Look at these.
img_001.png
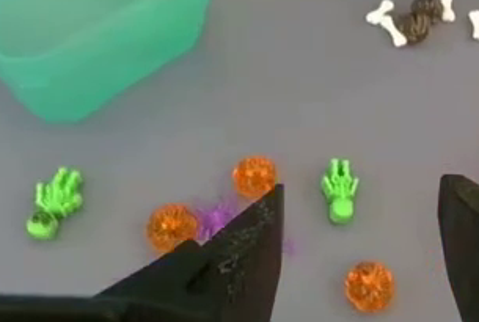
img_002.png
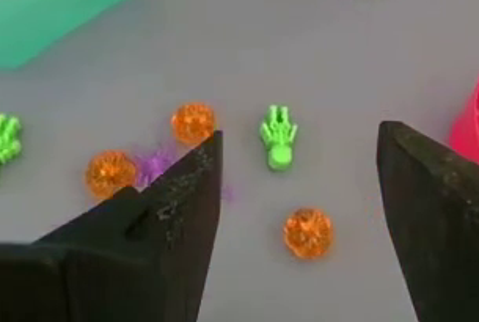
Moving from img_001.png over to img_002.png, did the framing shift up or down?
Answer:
down
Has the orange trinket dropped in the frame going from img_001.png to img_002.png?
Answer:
no
